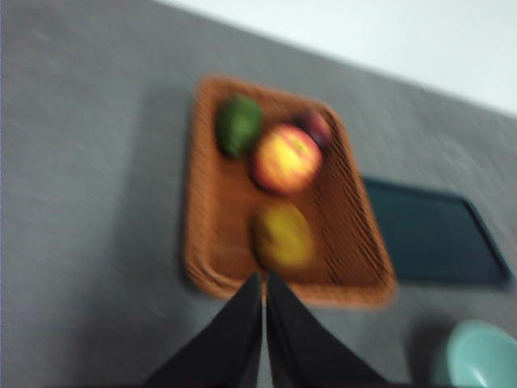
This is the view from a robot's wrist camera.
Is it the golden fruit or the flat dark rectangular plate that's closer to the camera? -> golden fruit
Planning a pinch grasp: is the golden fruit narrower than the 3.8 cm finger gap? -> No.
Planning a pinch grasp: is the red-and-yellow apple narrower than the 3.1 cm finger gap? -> No.
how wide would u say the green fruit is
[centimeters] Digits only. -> 5.4
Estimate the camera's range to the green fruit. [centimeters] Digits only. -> 40.8
